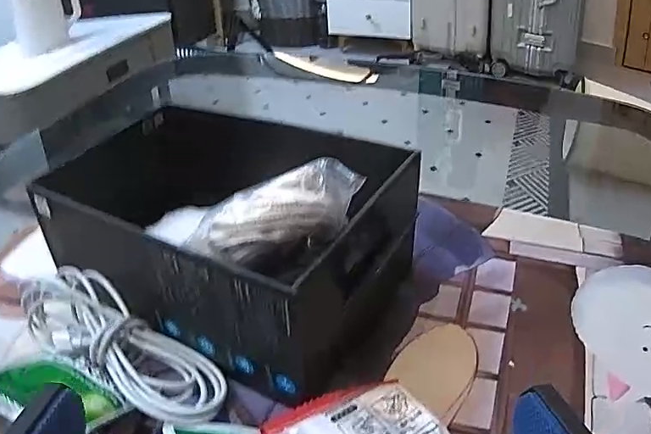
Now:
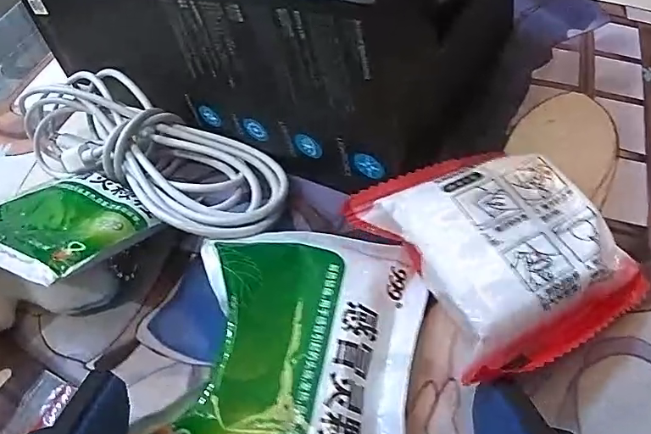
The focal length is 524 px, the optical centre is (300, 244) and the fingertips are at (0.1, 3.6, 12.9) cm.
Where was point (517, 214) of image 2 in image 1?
[383, 432]
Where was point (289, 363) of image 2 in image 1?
out of view
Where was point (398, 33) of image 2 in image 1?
[313, 304]
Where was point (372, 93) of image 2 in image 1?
[291, 344]
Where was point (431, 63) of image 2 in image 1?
[337, 316]
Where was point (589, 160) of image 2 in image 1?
[451, 381]
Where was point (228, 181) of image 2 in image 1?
[184, 382]
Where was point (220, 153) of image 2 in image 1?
[179, 359]
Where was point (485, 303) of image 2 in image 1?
out of view
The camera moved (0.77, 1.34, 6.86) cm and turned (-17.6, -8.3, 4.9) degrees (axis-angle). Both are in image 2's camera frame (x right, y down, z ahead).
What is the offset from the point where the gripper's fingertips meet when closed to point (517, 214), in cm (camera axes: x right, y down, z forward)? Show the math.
In image 1: (383, 432)
Lens distortion: too large to triangulate
Depth: about 12.3 cm
Right of the camera: about 5.4 cm
Down from the camera: about -0.8 cm
From the fingertips = (right, down, depth) - fingertips = (5.4, -0.8, 12.3) - (0.1, 3.6, 12.9) = (5.3, -4.4, -0.6) cm
Between the fingers? no
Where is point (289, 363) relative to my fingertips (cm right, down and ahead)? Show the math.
In image 1: out of view, so can't triangulate
Depth: about 12.4 cm
Right of the camera = (x - centre x) * depth / focal length = (289 - 300) * 12.4 / 524 = -0.3 cm
Down from the camera = (y - centre y) * depth / focal length = (363 - 244) * 12.4 / 524 = 2.8 cm
From the fingertips = (right, down, depth) - fingertips = (-0.3, 2.8, 12.4) - (0.1, 3.6, 12.9) = (-0.4, -0.8, -0.5) cm
Between the fingers? yes
